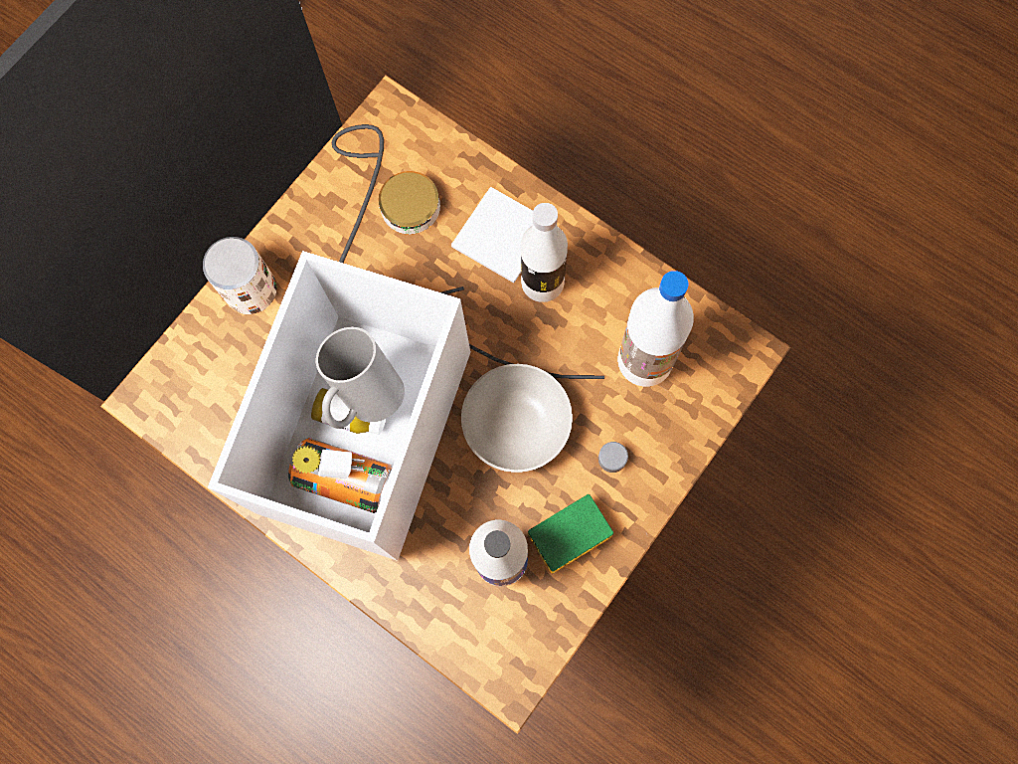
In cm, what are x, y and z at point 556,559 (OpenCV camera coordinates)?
(6.0, 22.6, 133.8)

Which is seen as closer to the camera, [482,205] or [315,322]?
[315,322]

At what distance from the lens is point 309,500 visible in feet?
4.590

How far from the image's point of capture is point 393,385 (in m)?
1.337

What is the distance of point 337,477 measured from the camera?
4.348 feet

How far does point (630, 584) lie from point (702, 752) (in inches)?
13.38

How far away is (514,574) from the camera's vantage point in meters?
1.249

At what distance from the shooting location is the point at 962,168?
7.549 feet

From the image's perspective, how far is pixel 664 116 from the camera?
2347 millimetres

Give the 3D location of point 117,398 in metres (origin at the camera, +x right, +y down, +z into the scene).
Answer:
(-0.538, 0.023, 1.444)

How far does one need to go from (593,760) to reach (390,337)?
100.9cm

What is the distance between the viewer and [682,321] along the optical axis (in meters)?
1.231

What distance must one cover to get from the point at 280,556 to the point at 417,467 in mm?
916

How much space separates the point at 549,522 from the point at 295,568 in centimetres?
91.6

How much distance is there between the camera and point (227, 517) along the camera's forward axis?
2135mm

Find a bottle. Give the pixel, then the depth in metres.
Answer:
(656,331), 1.234 metres

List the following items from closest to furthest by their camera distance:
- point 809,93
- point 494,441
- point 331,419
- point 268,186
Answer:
point 331,419 < point 494,441 < point 268,186 < point 809,93

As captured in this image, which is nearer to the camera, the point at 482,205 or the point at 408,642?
the point at 408,642
